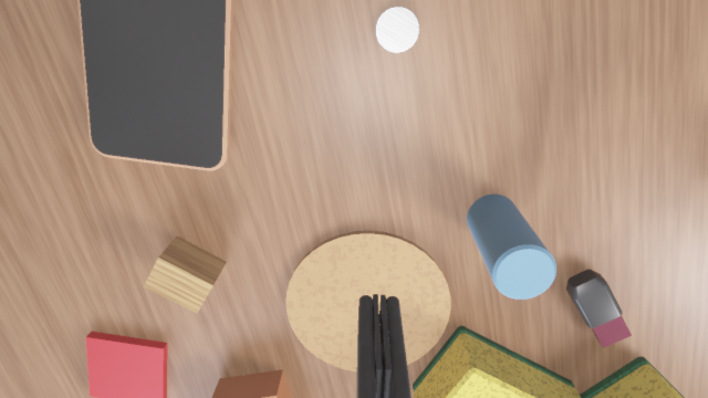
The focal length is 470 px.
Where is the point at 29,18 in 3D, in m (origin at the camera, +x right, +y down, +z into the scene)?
(-0.158, -0.088, 0.229)

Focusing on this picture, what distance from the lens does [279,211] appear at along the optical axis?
26.3cm

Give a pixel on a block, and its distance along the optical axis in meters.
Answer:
(185,274), 0.250 meters

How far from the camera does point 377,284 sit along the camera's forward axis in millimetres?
273

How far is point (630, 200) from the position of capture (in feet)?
0.831

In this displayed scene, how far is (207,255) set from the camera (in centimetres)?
27.0

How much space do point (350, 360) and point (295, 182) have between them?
0.120 meters

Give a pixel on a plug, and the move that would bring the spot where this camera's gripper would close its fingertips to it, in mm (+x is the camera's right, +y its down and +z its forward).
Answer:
[597,306], offset (127, 15, 86)

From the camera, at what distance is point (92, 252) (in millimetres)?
277

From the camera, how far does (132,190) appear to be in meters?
0.261

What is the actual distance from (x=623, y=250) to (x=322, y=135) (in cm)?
18.0

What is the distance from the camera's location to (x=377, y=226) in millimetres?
264

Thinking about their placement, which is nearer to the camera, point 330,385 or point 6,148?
point 6,148

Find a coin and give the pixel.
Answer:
(397, 29)

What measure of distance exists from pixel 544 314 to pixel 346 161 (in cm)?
15.1

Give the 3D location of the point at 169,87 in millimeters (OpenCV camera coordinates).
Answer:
(-90, -54, 231)

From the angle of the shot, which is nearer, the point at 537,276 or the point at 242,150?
the point at 537,276

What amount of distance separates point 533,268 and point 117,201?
0.220 metres

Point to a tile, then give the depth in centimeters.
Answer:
[126, 366], 30.0 centimeters

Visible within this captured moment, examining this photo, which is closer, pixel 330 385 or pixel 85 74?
pixel 85 74

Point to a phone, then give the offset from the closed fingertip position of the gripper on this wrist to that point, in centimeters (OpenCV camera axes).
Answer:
(158, 80), offset (-10.4, -10.3, 5.3)

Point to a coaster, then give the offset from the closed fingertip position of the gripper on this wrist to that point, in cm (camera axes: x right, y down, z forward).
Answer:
[355,274], offset (-0.8, -0.1, 9.5)

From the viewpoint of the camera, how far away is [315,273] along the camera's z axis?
0.272 metres
